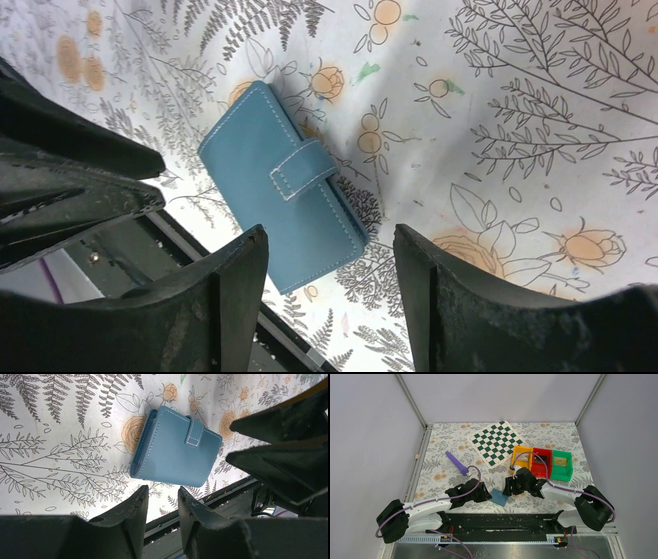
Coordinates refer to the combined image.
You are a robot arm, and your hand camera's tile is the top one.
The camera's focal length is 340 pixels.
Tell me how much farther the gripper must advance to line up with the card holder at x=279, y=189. About 1.4 inches.
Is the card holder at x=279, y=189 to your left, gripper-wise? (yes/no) yes
